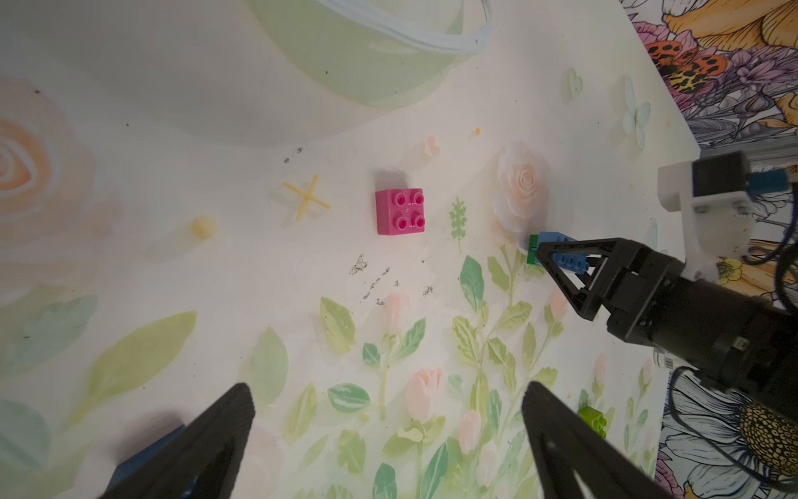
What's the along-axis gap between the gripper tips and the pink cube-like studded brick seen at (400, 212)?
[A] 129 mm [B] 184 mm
A
